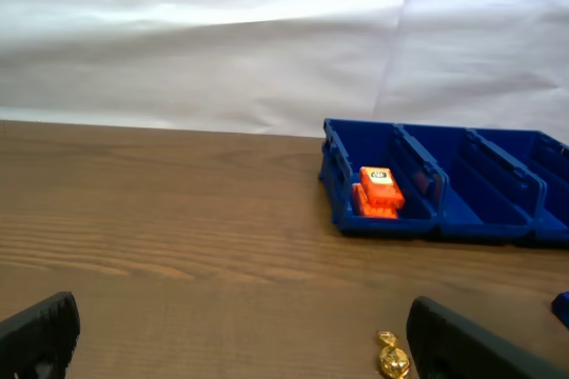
The separation between the fingertips and the gold candy at (x=391, y=356) measures 22 centimetres.
With the gripper as reference, the orange candy at (x=379, y=192) sits to the right.
The gap between the jaw tips and the tray at (x=380, y=223) is about 31 centimetres.
As far as I can tell, the orange candy at (x=379, y=192) is 39 centimetres from the camera.
